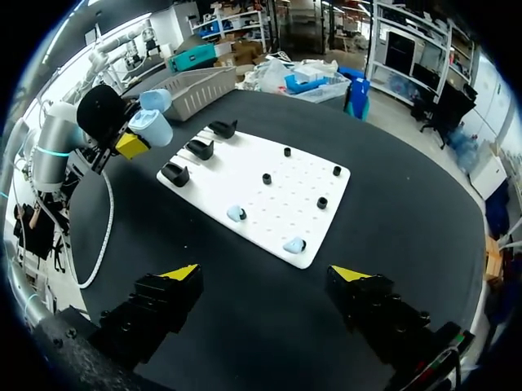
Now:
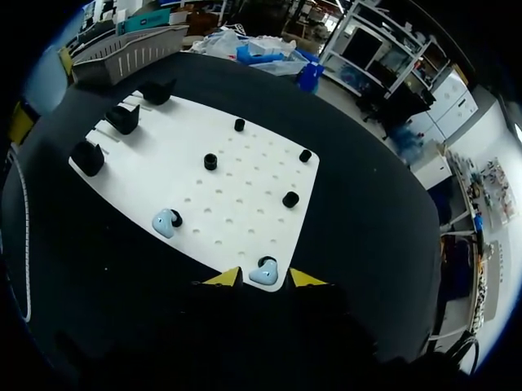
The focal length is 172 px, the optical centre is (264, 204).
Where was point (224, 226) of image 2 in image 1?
[274, 220]
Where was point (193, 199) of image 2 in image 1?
[254, 203]
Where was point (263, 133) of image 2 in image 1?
[305, 157]
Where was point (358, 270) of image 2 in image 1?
[381, 263]
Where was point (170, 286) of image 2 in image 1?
[232, 258]
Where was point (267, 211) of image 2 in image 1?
[305, 211]
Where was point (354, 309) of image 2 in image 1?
hidden
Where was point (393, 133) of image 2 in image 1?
[450, 140]
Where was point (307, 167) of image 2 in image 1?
[338, 179]
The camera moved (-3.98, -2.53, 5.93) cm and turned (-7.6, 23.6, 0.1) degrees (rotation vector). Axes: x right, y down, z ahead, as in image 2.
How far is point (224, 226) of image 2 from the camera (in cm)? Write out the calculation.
In image 1: (274, 220)
Lens distortion: small
Without the rotation = (274, 220) rotated by (7.6, -23.6, -0.1) degrees = (200, 197)
Disparity in y = 197 - 226 = -29 px
Pixels from centre = 197 - 204 = -7 px
Depth = (focal length * move down - pixels from centre * move ahead) / disparity = (172 * (-2.53) - (-7) * 5.93) / (-29) = (-435.16 - (-41.51)) / (-29) = -393.65 / (-29) = 13.6 cm
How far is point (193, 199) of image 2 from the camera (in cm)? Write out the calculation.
In image 1: (254, 203)
Lens distortion: small
Without the rotation = (254, 203) rotated by (7.6, -23.6, -0.1) degrees = (176, 178)
Disparity in y = 178 - 199 = -21 px
Pixels from centre = 178 - 204 = -26 px
Depth = (focal length * move down - pixels from centre * move ahead) / disparity = (172 * (-2.53) - (-26) * 5.93) / (-21) = (-435.16 - (-154.18)) / (-21) = -280.98 / (-21) = 13.4 cm
